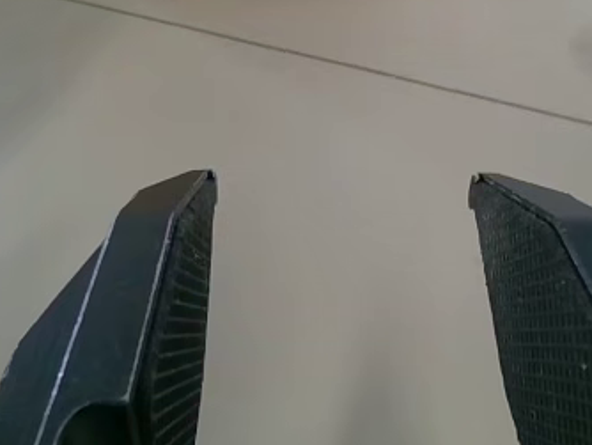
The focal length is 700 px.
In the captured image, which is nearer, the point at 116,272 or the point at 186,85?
the point at 116,272

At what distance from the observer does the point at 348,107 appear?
0.828ft

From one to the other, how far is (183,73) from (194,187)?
18.4cm

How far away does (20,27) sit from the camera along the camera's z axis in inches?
10.91

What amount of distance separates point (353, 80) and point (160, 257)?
20.5 centimetres

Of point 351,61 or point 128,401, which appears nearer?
point 128,401

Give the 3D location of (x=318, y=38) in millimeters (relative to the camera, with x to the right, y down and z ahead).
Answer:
(9, -76, 286)

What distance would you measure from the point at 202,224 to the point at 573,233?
43 millimetres

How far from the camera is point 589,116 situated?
10.25 inches

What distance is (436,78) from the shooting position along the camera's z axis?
271 millimetres

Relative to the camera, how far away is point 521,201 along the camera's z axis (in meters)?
0.087

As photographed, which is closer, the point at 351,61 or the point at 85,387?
the point at 85,387

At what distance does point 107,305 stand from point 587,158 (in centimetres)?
21.2

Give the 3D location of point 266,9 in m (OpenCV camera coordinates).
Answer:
(-0.013, -0.093, 0.301)

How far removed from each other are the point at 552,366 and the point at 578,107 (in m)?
0.215

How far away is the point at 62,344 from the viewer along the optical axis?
6.4cm

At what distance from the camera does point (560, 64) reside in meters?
0.288

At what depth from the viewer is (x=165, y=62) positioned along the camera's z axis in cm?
26.5

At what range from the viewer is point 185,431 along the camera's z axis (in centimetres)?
7.4

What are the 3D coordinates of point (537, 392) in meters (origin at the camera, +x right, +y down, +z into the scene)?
(0.026, 0.018, 0.079)
